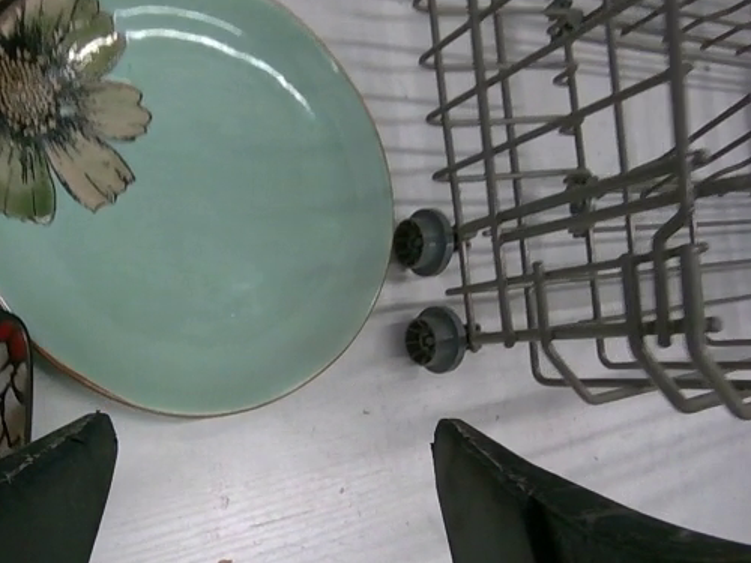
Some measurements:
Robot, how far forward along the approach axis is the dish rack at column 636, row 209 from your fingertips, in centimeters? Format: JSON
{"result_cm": 9.3}
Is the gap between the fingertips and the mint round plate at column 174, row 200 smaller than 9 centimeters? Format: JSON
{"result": false}
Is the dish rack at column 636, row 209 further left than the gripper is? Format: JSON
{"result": false}
